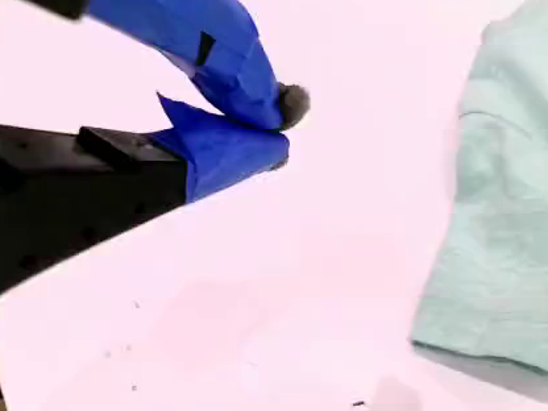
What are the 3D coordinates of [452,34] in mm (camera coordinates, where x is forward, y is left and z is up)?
(210, -69, 73)

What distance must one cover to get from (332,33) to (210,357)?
0.163 metres

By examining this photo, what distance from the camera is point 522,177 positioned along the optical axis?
6.20 inches

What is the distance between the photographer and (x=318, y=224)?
0.216 m

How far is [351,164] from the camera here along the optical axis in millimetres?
219

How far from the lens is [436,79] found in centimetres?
20.7

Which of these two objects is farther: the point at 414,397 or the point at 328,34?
the point at 328,34

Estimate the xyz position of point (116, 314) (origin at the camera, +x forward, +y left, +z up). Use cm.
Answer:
(27.4, 7.0, -5.3)

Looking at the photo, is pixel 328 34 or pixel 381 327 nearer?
pixel 381 327

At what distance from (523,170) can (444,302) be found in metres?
0.048

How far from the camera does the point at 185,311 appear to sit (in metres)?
0.246

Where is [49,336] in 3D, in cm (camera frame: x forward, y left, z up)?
(29.8, 10.7, -6.8)

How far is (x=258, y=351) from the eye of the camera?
0.700ft

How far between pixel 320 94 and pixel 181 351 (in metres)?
0.130

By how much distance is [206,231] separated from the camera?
0.838 feet

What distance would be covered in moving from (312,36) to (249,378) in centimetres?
16.7

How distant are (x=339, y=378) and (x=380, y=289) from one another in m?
0.033

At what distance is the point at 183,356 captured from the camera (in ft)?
0.777

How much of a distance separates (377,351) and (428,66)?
11.7 cm

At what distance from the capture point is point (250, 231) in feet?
0.780

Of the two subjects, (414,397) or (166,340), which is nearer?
(414,397)
